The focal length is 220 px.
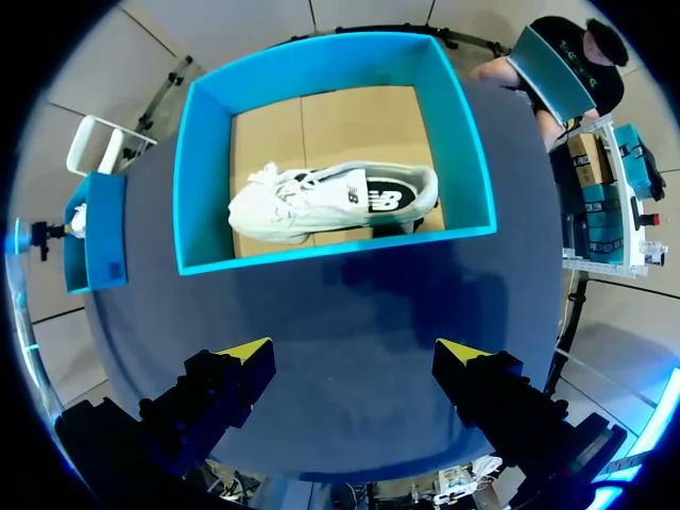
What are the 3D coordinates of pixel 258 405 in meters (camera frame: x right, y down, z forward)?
(-0.207, 0.311, 0.378)

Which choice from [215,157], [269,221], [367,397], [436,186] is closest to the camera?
[436,186]

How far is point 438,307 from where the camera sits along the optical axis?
353 mm

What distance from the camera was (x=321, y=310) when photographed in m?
0.356

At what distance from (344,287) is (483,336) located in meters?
0.279

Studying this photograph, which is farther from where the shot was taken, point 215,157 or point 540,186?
point 540,186

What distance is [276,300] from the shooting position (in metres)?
0.356

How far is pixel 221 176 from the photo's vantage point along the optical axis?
0.313 metres

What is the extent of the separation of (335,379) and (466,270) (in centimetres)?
30.3

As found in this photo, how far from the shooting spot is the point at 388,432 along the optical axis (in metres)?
0.377

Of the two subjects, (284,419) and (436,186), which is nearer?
(436,186)

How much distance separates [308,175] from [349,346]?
275mm

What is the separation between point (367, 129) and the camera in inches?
12.89

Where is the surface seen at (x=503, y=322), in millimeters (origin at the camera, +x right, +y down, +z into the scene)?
(288, 119, 354)

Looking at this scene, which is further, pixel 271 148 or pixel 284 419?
pixel 284 419

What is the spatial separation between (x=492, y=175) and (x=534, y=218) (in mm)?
131

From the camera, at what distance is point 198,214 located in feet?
0.822

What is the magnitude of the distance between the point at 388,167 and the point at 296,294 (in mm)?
239

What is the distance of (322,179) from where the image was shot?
249 mm

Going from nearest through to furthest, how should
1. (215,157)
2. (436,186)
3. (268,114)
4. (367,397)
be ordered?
(436,186)
(215,157)
(268,114)
(367,397)

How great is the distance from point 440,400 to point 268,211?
1.506 feet

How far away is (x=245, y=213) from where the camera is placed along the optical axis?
0.275 m

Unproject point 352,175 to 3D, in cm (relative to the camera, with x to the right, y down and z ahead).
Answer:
(-0.3, -9.7, 24.2)
